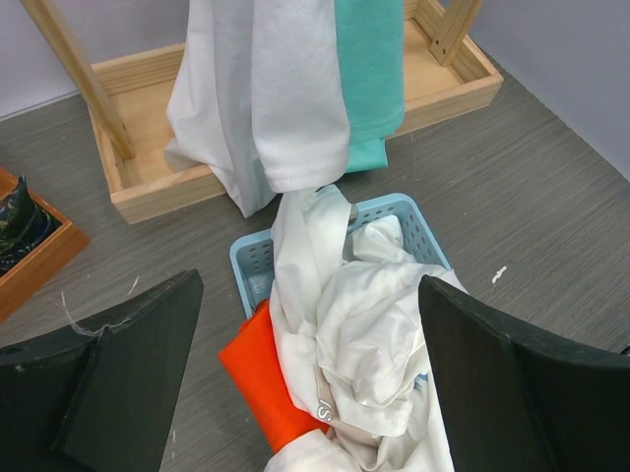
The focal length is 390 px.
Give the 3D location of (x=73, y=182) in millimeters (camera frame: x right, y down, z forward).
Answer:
(-320, -73, 506)

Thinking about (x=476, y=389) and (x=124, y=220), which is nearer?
(x=476, y=389)

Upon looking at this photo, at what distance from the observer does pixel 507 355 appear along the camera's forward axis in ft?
0.270

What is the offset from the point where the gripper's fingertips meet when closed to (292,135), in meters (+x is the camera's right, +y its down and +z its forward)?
(-0.011, -0.077, 0.078)

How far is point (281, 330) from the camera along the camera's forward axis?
0.329 m

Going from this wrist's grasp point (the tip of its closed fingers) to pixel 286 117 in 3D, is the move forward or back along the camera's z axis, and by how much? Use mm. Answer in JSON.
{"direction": "forward", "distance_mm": 70}

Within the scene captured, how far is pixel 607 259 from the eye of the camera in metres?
0.508

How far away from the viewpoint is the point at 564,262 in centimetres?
50.2

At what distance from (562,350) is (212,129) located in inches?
17.36

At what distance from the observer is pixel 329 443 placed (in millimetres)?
310

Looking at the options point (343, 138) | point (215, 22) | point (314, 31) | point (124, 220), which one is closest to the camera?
point (314, 31)

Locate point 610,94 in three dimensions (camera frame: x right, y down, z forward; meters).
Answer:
(0.445, -0.215, 0.574)

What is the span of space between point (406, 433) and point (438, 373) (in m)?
0.226

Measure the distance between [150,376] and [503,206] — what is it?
1.753 ft

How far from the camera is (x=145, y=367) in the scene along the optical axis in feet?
0.330

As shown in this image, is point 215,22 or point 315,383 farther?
point 315,383

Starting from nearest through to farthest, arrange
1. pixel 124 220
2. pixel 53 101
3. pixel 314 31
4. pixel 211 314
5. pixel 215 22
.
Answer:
pixel 314 31, pixel 215 22, pixel 211 314, pixel 124 220, pixel 53 101

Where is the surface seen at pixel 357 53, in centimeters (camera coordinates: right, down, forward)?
(2.4, -10.6, 22.0)

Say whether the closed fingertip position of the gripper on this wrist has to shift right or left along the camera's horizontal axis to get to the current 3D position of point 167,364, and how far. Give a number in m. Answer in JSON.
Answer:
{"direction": "left", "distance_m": 0.042}

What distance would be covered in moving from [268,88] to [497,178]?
0.451 metres

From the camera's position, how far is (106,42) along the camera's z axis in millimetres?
566

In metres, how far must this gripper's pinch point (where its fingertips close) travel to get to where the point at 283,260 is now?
0.214

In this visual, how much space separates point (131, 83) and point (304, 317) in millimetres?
453

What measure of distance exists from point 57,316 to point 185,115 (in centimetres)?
27.4

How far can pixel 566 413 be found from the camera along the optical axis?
6.4cm

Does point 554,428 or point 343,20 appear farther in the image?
point 343,20

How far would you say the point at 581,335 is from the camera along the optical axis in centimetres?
46.0
